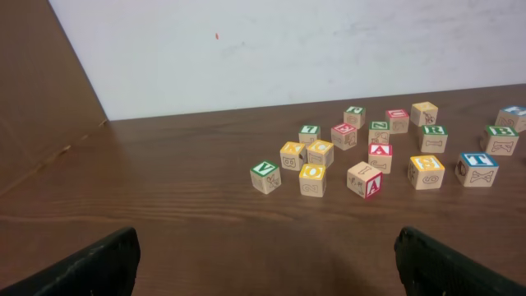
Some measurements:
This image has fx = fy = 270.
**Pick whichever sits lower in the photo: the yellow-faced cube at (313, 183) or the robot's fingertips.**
The robot's fingertips.

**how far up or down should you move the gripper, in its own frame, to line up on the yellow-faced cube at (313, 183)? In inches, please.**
Down 4.6 inches.

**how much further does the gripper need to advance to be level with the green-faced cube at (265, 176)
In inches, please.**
Around 9.0 inches.

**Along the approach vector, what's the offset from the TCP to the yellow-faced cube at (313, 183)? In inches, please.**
Around 8.3 inches.

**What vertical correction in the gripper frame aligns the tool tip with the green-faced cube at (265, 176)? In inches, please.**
Down 4.6 inches.

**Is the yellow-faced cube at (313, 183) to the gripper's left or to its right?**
Right.

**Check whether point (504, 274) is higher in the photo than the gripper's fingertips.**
No.

